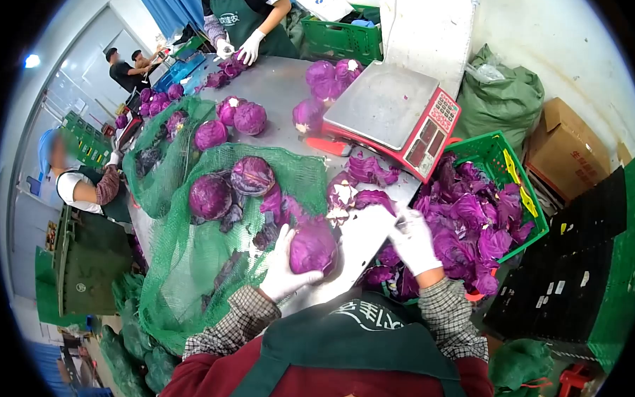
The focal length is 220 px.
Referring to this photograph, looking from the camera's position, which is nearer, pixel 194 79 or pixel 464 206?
pixel 464 206

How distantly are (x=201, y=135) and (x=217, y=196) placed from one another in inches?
10.90

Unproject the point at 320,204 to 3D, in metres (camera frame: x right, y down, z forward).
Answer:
(0.007, 0.016, 0.535)

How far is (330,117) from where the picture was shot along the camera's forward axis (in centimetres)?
53.2

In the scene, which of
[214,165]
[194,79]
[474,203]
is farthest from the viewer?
[194,79]

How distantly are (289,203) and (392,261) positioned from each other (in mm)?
305

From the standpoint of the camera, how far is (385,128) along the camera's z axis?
18.50 inches

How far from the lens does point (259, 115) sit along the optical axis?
65.3 centimetres

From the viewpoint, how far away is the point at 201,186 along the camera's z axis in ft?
1.729

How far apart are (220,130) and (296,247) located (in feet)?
1.701

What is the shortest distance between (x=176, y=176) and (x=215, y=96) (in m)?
0.548

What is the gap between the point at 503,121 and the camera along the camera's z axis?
0.807m

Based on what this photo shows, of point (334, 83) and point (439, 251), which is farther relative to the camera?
point (334, 83)

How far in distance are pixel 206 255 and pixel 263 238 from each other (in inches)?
8.79

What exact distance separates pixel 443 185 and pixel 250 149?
23.27 inches

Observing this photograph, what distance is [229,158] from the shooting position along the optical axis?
1.963 ft

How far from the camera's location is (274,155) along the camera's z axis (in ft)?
2.049

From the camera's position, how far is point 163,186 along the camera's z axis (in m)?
0.614

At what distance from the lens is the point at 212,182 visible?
0.545m

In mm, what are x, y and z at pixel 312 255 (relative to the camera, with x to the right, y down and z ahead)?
(-9, 109, 402)

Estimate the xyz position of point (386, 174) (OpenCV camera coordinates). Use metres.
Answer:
(0.176, -0.061, 0.531)

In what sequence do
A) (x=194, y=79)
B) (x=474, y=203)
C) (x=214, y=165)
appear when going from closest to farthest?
(x=474, y=203), (x=214, y=165), (x=194, y=79)

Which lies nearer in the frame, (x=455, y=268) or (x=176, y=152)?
(x=455, y=268)
